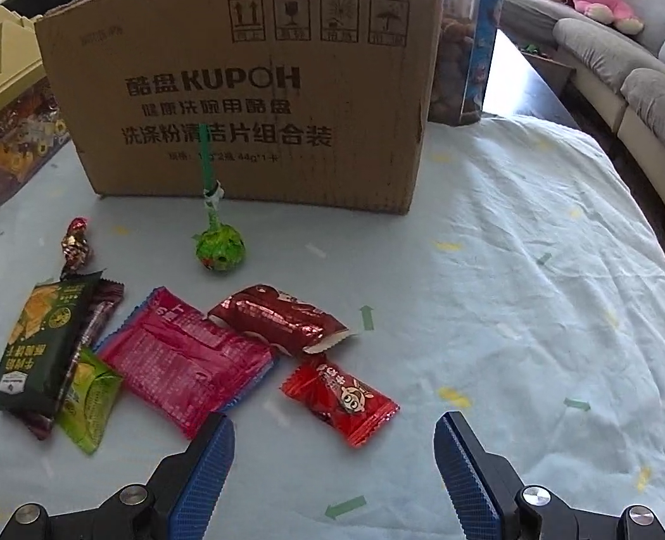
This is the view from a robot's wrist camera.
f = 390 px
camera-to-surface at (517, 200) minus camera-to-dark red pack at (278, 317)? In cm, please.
9.0 centimetres
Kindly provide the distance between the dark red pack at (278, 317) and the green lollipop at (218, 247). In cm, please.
5.6 centimetres
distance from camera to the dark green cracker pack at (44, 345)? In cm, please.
15.0 centimetres
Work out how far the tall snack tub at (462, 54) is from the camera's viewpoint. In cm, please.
27.6 centimetres
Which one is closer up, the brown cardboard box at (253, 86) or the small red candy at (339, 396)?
the small red candy
